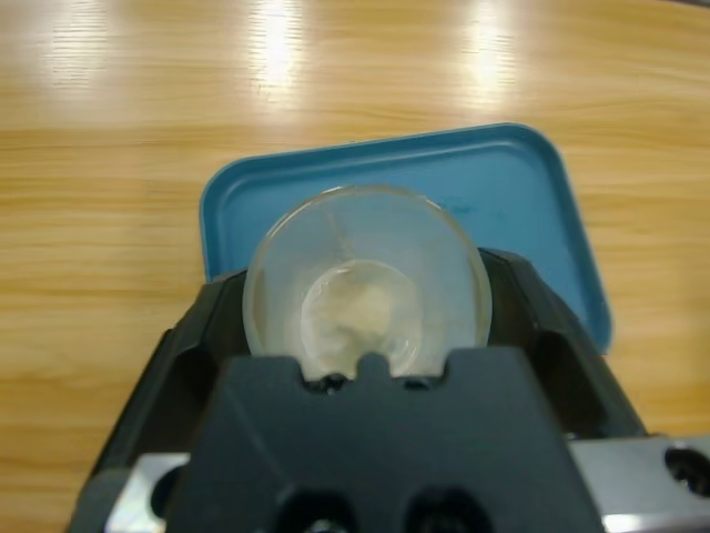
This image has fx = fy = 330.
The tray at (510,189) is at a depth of 22.7 cm.
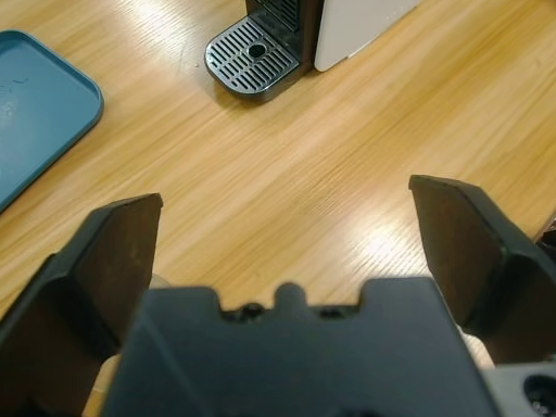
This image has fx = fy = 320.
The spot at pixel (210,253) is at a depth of 29.4 cm.
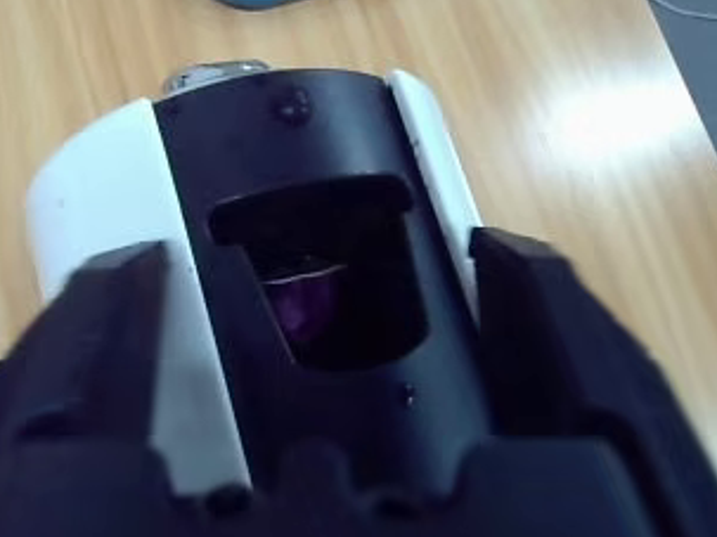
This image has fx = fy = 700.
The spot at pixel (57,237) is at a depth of 13.6 cm.
